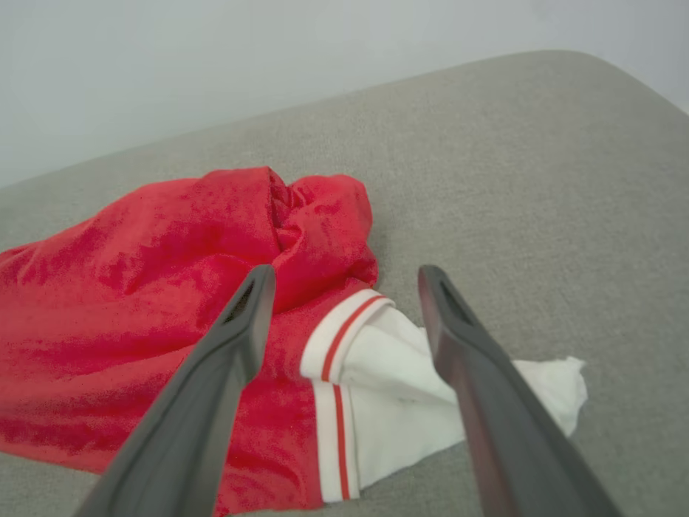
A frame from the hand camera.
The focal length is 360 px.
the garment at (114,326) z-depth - 0.210 m
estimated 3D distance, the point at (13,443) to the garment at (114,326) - 0.086 m
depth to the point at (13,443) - 0.196 m
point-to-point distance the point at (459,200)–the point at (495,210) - 0.027 m
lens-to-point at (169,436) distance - 0.064 m
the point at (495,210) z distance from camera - 0.258 m
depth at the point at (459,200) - 0.269 m
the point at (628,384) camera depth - 0.174 m
